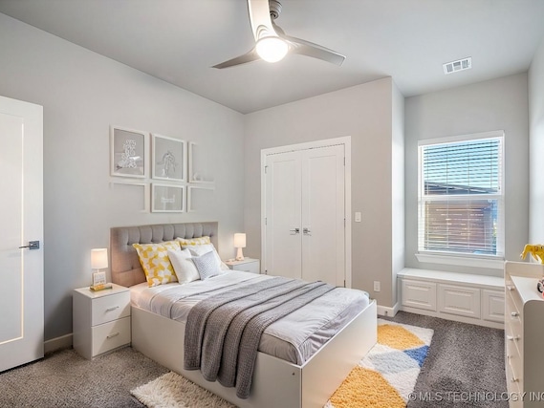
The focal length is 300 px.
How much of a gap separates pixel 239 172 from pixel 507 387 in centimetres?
395

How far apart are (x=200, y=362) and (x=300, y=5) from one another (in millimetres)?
2763

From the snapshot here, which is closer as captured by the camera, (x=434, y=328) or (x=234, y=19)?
(x=234, y=19)

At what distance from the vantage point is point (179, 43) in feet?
9.37

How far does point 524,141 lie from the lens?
343cm

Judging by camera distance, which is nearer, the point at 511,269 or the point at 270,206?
the point at 511,269

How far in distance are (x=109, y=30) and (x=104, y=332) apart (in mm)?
2657

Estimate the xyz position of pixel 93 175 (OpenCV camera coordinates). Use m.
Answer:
(-1.80, -0.29, 3.01)

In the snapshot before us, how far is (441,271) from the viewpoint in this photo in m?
3.91

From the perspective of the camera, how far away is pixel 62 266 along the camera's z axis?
9.12 ft

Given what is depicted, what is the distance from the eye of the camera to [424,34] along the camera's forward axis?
2693 millimetres

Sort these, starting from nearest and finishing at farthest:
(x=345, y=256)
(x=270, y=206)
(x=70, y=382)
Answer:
(x=70, y=382)
(x=345, y=256)
(x=270, y=206)

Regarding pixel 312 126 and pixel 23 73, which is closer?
pixel 23 73

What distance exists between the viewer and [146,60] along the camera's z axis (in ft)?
10.4

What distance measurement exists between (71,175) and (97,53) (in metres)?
1.28

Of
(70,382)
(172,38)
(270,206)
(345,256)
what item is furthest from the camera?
(270,206)

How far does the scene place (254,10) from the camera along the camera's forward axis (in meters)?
2.06

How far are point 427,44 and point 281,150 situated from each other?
2.25 metres

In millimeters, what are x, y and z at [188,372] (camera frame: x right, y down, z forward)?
(-624, 1266, 2242)

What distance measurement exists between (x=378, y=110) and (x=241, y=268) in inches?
107

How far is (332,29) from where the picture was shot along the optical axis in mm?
2611

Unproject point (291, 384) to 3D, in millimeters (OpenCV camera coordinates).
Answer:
(111, 1043, 1716)

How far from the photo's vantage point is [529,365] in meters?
1.43
